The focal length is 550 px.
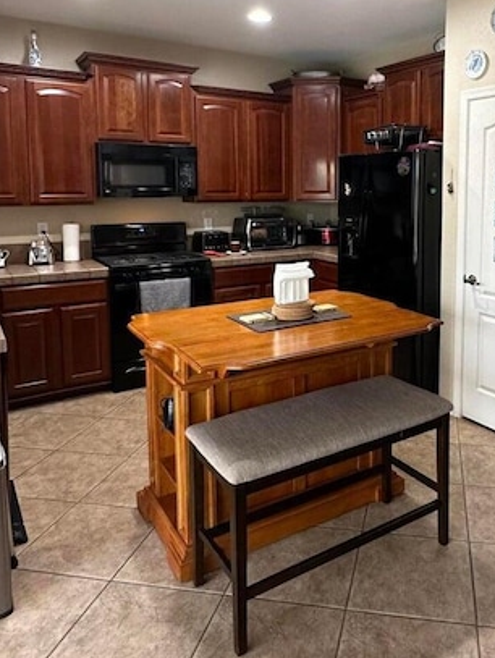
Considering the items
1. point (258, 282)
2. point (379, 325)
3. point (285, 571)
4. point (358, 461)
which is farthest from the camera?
point (258, 282)

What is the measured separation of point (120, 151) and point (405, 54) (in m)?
2.54

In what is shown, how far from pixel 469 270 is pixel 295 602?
2.06m

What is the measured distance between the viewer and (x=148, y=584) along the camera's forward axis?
2412 millimetres

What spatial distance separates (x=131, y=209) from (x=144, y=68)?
118 centimetres

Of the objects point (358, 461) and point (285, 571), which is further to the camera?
point (358, 461)

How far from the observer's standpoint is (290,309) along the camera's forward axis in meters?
2.50

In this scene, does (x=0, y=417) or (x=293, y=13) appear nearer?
(x=0, y=417)

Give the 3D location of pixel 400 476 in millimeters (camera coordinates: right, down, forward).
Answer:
(811, 729, 2904)

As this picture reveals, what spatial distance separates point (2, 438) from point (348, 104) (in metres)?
3.65

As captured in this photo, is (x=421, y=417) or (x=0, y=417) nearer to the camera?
(x=421, y=417)

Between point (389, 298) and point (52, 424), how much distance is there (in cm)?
232

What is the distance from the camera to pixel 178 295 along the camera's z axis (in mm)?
4408

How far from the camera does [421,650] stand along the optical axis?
76.1 inches

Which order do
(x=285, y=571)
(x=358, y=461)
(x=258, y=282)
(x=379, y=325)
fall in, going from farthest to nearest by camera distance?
1. (x=258, y=282)
2. (x=358, y=461)
3. (x=379, y=325)
4. (x=285, y=571)

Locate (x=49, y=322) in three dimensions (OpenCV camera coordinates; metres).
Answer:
(-1.30, -0.10, 4.14)

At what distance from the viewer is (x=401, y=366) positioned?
146 inches

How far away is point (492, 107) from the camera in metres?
2.84

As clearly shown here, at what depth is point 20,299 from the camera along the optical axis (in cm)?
402

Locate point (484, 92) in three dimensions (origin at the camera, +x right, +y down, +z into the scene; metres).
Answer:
(1.38, -1.38, 2.85)

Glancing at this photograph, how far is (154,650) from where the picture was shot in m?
2.09

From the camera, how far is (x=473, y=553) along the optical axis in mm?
2345

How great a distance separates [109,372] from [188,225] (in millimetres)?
1526
